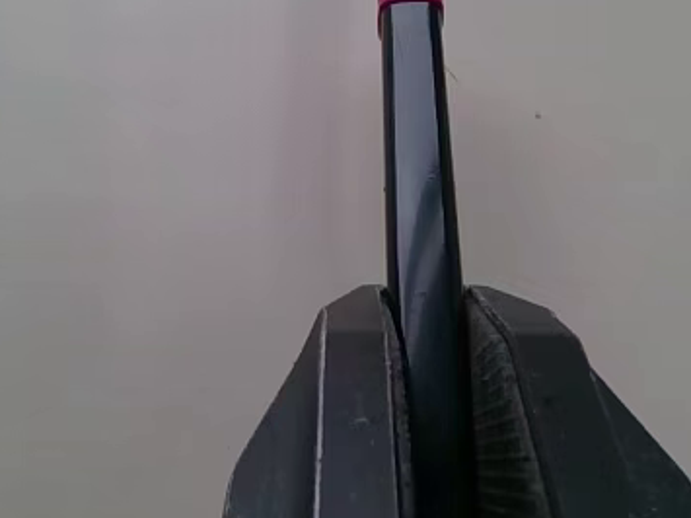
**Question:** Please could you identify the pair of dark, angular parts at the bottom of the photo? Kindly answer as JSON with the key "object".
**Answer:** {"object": "gripper fingers"}

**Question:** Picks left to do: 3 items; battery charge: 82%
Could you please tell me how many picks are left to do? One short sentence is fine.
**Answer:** There are 3 items left to pick.

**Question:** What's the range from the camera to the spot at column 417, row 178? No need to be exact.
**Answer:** 10 cm

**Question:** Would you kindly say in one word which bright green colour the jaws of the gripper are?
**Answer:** Black

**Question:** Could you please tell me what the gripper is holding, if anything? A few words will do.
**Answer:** A dark, shiny, stick-like object

